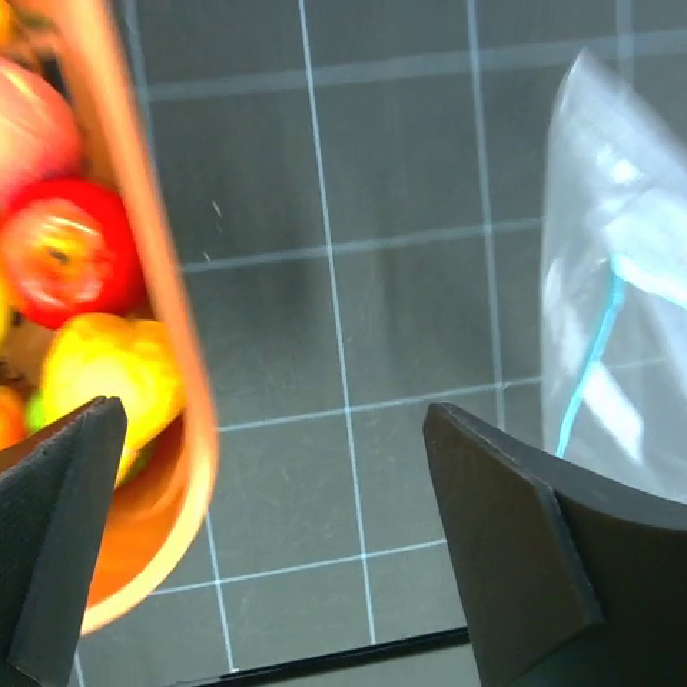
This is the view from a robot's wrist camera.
<question>The gripper must shift which way to line up with the red food at [63, 242], left or right?</question>
<answer>Left</answer>
<question>How far forward, along the gripper's axis, is the red food at [63, 242] from the tips of the jaws?</question>
<answer>5.2 inches</answer>
